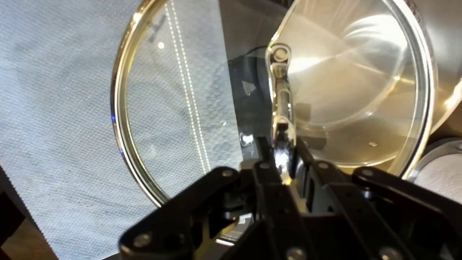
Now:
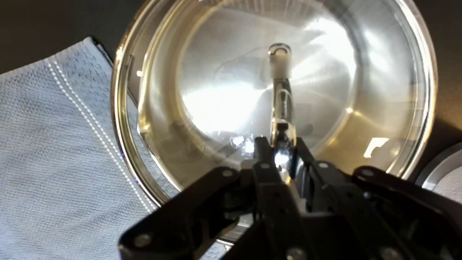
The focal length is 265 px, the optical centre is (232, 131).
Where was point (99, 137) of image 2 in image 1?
[178, 61]
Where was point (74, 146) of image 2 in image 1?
[151, 63]
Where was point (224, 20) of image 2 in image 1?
out of view
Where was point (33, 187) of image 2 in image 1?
[92, 95]
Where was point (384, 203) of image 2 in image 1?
on the gripper
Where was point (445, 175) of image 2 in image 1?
[431, 162]
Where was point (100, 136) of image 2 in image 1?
[179, 60]
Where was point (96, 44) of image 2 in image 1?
out of view
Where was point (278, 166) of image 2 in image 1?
moved
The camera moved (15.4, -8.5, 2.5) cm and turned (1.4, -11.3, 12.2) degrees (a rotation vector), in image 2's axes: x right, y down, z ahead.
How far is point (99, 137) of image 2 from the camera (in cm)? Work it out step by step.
Match in image 1: (178, 61)
Lens distortion: small
With the camera's turn undone = (178, 61) rotated by (-1.4, 11.3, -12.2) degrees = (218, 77)
Disparity in x = 218 − 99 = 119 px
Pixels from centre = 218 − 232 = -14 px
Depth = (focal length × move right − pixels from centre × move ahead) / disparity = (265 × 15.4 − (-14) × 2.5) / 119 = (4081 − (-35)) / 119 = 4116 / 119 = 34.6 cm
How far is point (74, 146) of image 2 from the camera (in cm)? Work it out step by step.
Match in image 1: (151, 63)
Lens distortion: small
With the camera's turn undone = (151, 63) rotated by (-1.4, 11.3, -12.2) degrees = (194, 85)
Disparity in x = 194 − 74 = 120 px
Pixels from centre = 194 − 232 = -38 px
Depth = (focal length × move right − pixels from centre × move ahead) / disparity = (265 × 15.4 − (-38) × 2.5) / 120 = (4081 − (-95)) / 120 = 4176 / 120 = 34.8 cm
